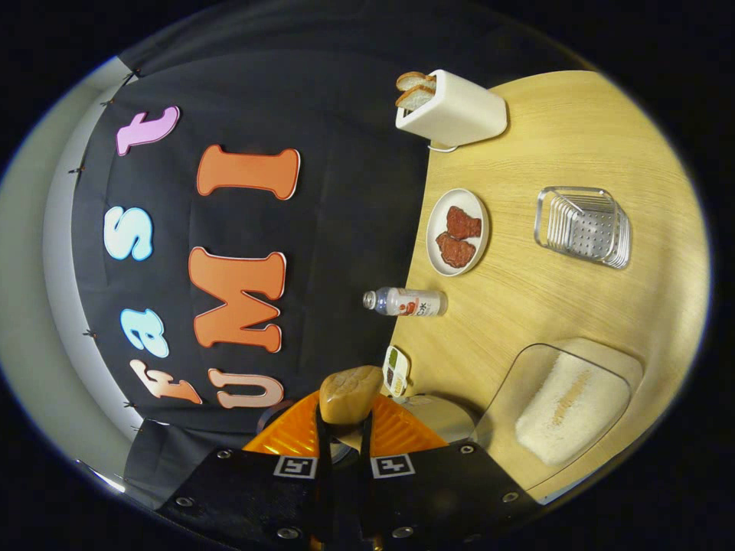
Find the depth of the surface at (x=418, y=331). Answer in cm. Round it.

64 cm

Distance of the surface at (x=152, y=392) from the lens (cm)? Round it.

65 cm

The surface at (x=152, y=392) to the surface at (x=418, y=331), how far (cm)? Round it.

116 cm

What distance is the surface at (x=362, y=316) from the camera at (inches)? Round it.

30 in

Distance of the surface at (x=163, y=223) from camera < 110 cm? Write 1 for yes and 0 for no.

1

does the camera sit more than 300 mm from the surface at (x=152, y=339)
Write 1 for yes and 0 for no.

1

